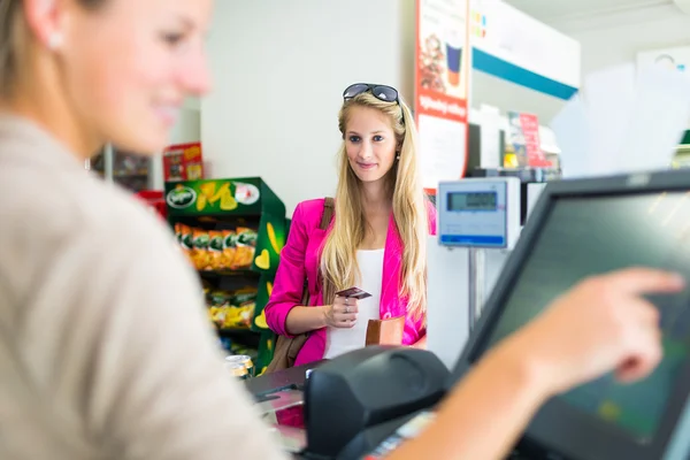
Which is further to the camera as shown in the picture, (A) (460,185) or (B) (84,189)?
(A) (460,185)

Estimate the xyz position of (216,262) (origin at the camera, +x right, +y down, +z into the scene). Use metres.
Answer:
(-0.96, 0.25, 4.88)

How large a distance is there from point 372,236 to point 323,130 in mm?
2061

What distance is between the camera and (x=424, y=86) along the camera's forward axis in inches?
169

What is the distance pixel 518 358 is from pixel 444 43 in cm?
421

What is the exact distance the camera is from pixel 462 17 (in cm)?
470

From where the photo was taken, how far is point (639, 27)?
7.96 metres

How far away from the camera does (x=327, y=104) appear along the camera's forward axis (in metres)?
4.56

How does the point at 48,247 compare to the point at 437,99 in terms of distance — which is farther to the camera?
the point at 437,99

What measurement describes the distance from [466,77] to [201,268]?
2442mm

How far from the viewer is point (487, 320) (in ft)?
3.06

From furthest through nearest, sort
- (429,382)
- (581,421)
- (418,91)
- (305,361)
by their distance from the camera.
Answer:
1. (418,91)
2. (305,361)
3. (429,382)
4. (581,421)

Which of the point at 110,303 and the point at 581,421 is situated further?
the point at 581,421

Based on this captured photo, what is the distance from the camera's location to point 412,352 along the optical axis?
111 cm

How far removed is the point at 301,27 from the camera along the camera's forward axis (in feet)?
15.2

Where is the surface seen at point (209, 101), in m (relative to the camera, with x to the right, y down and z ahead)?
(-1.08, -1.02, 5.20)

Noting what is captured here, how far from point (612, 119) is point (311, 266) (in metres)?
1.73

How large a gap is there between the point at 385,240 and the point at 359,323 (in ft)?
1.19

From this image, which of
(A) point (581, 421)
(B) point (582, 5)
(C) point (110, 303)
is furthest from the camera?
(B) point (582, 5)

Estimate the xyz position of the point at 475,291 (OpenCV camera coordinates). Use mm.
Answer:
(269, 127, 1345)

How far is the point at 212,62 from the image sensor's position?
526 centimetres

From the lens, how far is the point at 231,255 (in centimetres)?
482

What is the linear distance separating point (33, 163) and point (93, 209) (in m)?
0.08
